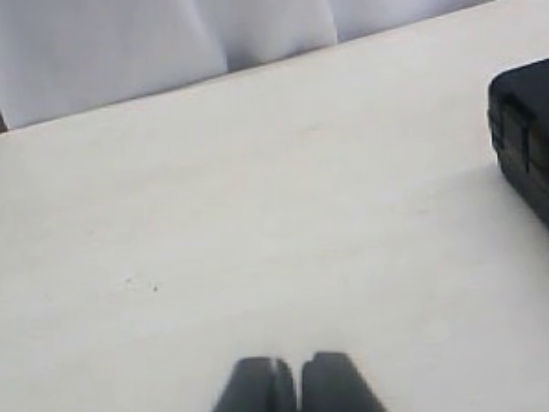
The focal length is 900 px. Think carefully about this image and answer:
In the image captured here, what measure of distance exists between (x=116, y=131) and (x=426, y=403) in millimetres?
358

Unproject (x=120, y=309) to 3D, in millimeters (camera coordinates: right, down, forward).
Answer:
(-79, 54, 466)

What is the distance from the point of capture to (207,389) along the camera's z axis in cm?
40.2

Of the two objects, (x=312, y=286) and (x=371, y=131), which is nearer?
(x=312, y=286)

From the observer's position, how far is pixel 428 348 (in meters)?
0.387

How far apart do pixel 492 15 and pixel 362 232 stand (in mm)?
266

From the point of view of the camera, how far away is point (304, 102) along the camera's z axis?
61.6cm

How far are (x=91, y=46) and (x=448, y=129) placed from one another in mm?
277

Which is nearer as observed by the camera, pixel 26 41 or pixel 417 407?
pixel 417 407

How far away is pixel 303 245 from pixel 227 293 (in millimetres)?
49

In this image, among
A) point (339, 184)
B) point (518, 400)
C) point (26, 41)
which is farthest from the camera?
point (26, 41)

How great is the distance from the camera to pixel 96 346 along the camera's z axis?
447mm

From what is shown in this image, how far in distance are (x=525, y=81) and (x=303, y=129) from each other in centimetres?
17.7

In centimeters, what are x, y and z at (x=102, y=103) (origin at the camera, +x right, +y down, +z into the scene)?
(-13.0, -7.7, 69.0)

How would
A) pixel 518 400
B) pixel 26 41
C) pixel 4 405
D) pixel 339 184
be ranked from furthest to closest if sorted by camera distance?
pixel 26 41 → pixel 339 184 → pixel 4 405 → pixel 518 400

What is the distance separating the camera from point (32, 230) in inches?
21.94

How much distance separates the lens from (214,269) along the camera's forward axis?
477mm

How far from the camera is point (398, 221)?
47.2 cm

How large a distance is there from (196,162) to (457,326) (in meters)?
0.241

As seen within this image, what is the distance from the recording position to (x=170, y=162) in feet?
1.933

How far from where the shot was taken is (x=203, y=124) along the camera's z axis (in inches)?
24.61

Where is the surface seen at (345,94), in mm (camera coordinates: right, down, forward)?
(48, -75, 612)
